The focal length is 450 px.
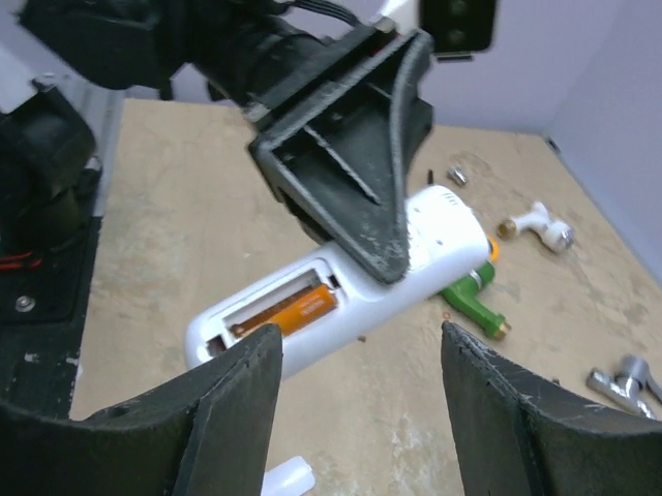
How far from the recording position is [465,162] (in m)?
0.70

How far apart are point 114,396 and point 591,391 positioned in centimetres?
46.0

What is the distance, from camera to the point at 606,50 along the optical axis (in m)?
0.72

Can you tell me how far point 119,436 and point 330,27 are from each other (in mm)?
671

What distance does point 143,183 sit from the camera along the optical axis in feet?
1.75

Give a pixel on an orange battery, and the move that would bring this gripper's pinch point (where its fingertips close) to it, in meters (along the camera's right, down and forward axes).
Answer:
[289,313], offset (-0.027, -0.001, 0.042)

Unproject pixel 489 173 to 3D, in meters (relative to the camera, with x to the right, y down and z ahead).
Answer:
(0.253, -0.119, 0.697)

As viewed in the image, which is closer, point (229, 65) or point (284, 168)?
point (284, 168)

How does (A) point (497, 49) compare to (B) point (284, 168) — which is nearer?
(B) point (284, 168)

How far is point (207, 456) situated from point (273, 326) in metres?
0.06

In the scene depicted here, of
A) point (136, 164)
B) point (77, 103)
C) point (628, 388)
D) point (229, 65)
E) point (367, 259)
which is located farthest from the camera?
point (77, 103)

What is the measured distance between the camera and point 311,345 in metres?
0.19

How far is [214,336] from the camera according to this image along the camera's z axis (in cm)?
19.6

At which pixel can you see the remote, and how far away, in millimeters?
[355,300], 189 millimeters

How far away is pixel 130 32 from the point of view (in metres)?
0.25

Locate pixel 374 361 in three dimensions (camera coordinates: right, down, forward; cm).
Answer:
(4.3, 11.0, 43.2)

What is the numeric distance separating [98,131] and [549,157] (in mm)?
702

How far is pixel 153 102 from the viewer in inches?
25.13

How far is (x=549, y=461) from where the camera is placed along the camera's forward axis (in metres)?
0.06
